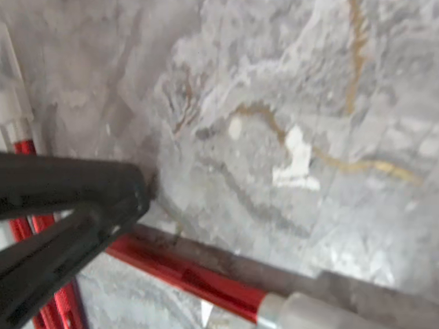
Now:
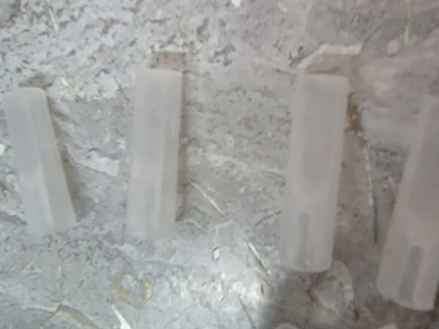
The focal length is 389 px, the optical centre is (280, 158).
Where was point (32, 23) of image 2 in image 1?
out of view
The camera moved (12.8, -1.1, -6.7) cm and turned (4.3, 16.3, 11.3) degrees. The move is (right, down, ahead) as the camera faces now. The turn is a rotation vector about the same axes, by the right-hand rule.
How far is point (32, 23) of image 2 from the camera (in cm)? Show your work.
In image 1: out of view, so can't triangulate
Estimated depth ≈ 11.8 cm
